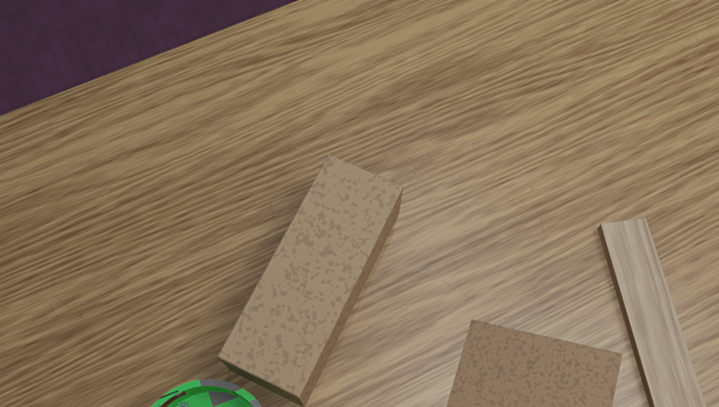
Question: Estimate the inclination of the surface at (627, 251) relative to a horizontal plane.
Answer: 0°

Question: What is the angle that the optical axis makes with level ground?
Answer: 67°

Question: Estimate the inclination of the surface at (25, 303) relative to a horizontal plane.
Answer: 0°

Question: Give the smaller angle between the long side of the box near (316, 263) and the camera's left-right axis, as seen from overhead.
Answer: 65°

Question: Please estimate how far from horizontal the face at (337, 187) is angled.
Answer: 0°

